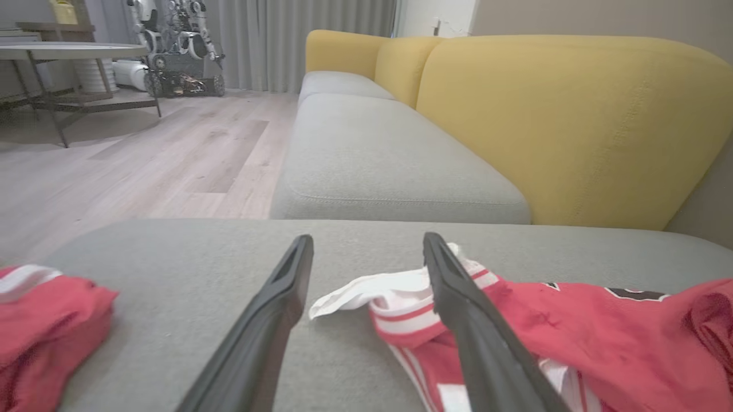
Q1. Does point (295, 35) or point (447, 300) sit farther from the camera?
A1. point (295, 35)

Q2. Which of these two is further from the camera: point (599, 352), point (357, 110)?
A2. point (357, 110)

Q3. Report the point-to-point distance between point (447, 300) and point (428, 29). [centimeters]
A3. ~256.2 centimetres

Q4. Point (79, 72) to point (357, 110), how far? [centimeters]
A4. ~278.0 centimetres

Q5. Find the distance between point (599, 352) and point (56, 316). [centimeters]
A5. ~39.2 centimetres

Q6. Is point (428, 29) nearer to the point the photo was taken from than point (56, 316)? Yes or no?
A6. no

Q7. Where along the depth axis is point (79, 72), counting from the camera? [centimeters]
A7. ~220.8 centimetres

